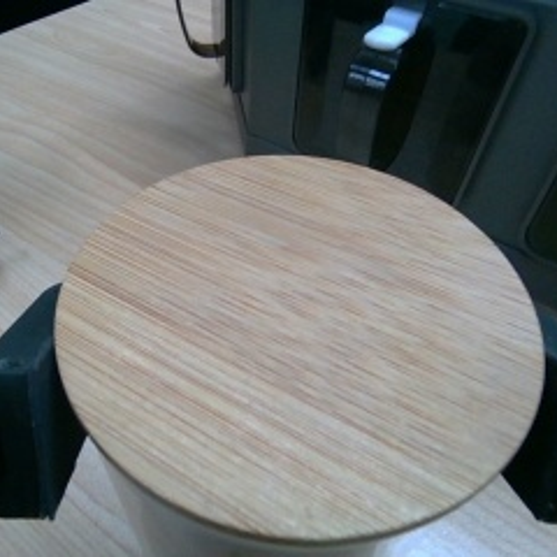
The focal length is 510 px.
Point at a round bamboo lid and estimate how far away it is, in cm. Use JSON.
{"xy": [300, 344], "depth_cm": 6.8}
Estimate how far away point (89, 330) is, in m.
0.070
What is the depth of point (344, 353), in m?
0.067
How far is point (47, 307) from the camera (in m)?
0.084
